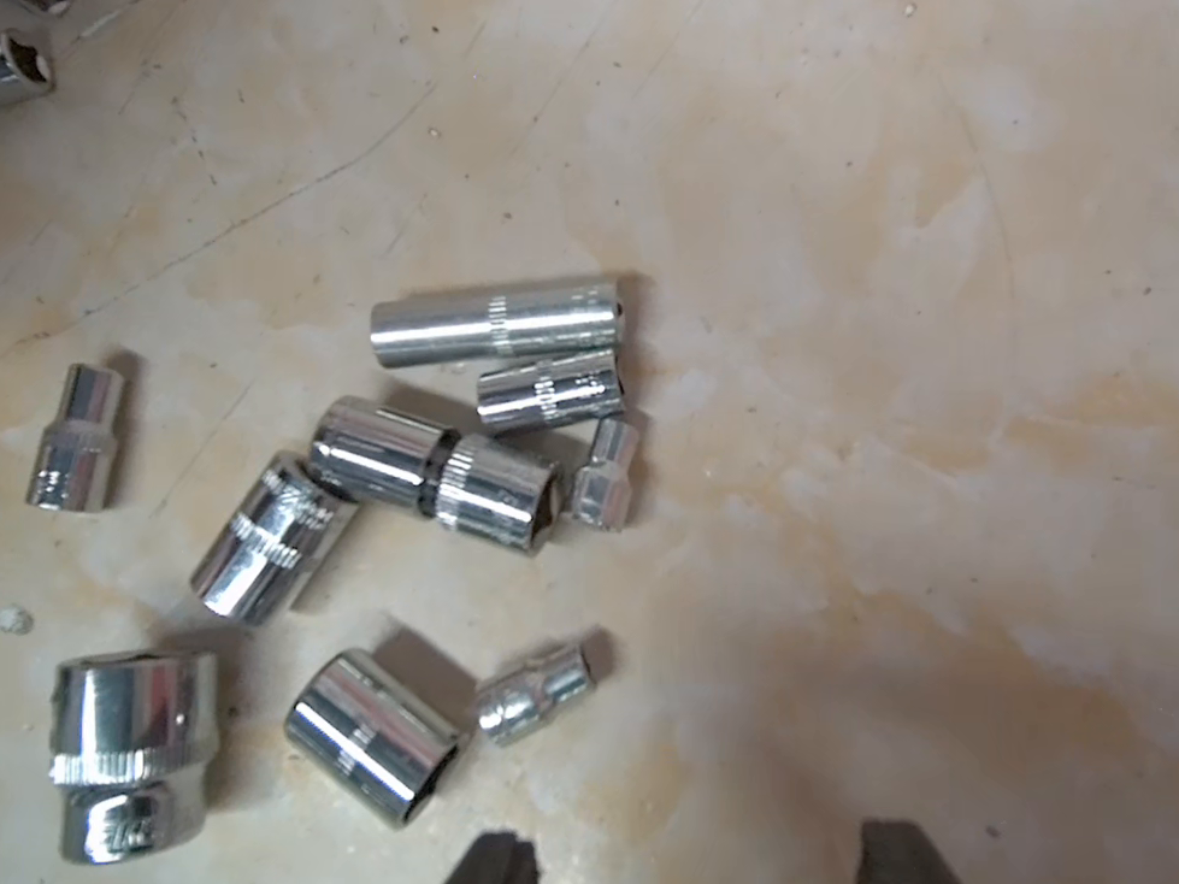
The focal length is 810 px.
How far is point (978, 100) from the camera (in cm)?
15.7
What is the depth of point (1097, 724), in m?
0.141
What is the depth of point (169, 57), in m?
0.173
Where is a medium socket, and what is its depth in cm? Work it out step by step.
Pixel: (361, 726)
Opposite edges: (310, 683), (436, 783)
Span in the image = √((436 - 310)² + (783 - 683)²) = 161 px
Real span ≈ 2.7 cm
Distance from the camera = focal length · real span / span in the image = 810 · 2.7 / 161 = 13.6 cm
